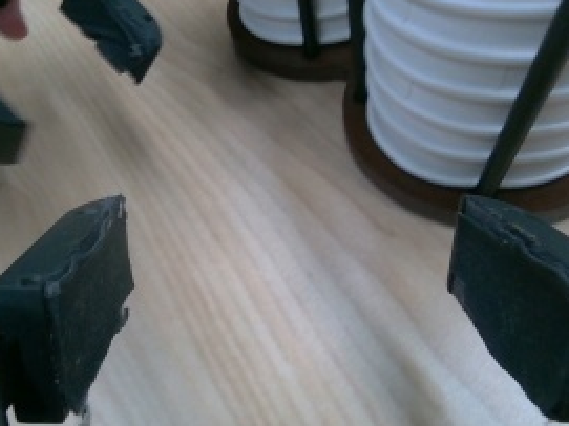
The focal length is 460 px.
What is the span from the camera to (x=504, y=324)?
3.29 inches

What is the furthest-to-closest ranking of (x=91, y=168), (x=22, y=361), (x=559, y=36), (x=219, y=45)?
(x=219, y=45)
(x=91, y=168)
(x=559, y=36)
(x=22, y=361)

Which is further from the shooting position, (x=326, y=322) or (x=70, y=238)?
(x=326, y=322)

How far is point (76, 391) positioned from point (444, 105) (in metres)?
0.12

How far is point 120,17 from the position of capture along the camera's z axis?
15.3 centimetres

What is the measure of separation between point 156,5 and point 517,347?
0.911 feet

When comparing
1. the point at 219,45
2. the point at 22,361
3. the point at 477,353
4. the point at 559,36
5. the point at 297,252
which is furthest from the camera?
the point at 219,45

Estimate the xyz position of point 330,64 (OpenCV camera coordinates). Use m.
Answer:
(0.021, -0.069, 0.210)

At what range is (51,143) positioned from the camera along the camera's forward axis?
0.23 meters

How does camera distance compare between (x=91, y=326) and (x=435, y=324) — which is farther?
(x=435, y=324)

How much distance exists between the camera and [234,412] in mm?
152

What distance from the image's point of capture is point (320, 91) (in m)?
0.22

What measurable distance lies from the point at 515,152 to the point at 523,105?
0.067 ft

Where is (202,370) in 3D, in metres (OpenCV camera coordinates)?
(-0.029, 0.055, 0.161)

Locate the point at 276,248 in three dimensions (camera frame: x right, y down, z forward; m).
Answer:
(-0.004, 0.014, 0.179)

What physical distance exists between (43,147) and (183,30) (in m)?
0.10

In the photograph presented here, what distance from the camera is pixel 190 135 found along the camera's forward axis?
0.22 meters

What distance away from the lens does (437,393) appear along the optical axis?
0.14 m

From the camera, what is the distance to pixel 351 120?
192 millimetres

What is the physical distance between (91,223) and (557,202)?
14.7 centimetres

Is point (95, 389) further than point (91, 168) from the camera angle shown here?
No

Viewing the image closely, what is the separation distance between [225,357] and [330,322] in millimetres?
39

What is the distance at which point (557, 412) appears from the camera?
2.86 inches
